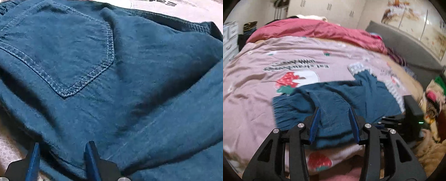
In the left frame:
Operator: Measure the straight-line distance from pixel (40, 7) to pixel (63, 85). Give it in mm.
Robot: Approximately 109mm.
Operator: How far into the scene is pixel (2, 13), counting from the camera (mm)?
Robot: Approximately 174mm.
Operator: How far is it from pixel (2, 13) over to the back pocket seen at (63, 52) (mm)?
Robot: Approximately 101mm.
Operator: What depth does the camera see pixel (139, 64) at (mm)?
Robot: Approximately 144mm.
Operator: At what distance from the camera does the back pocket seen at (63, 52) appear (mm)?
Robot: Approximately 161mm.
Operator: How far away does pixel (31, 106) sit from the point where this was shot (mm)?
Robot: Approximately 126mm.
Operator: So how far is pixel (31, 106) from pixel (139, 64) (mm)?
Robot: Approximately 90mm.
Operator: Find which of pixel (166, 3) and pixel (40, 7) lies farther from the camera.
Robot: Pixel (166, 3).
